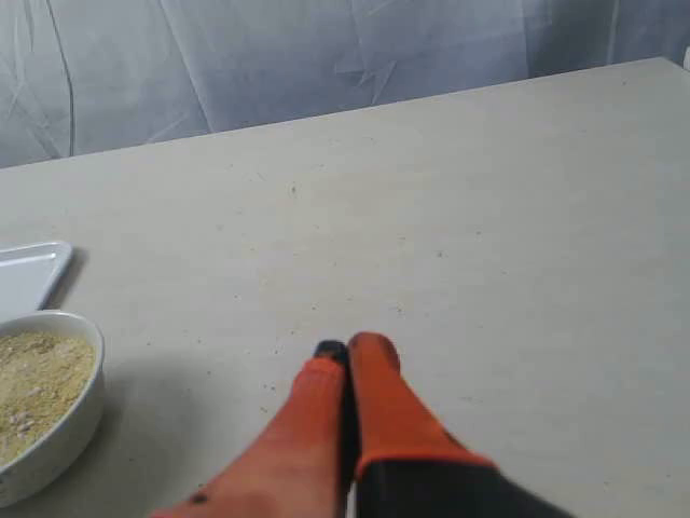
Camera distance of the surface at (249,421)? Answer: Roughly 315 millimeters.
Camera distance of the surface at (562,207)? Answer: Roughly 436 millimeters.
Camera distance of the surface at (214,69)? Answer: Roughly 744 millimeters.
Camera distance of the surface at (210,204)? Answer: Roughly 533 millimeters.
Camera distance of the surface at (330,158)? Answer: Roughly 576 millimeters.
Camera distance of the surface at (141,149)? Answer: Roughly 680 millimeters.
